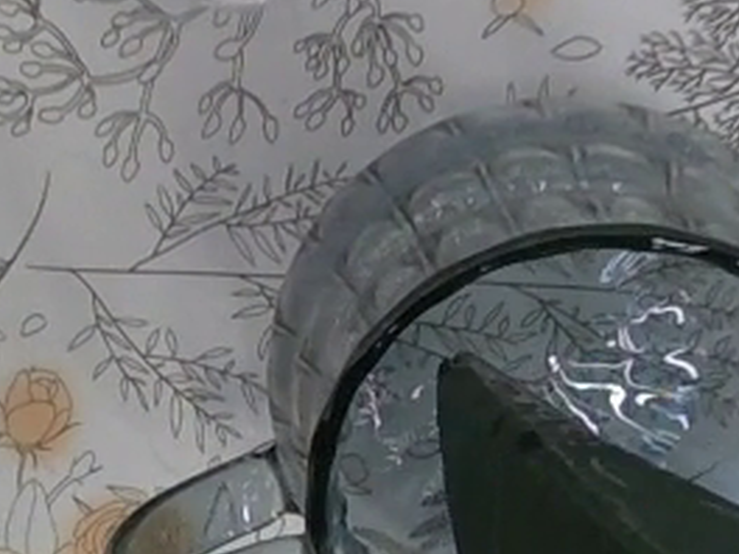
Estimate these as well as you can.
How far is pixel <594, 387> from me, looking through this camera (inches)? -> That's 9.3 inches.
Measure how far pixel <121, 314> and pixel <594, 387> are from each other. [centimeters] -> Straight line: 10.3 centimeters.
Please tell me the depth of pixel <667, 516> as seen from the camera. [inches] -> 3.6 inches from the camera.
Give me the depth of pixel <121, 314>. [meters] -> I'd estimate 0.242 meters.
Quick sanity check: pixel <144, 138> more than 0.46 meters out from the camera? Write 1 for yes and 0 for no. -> 0
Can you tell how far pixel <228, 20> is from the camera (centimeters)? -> 23.1 centimeters.
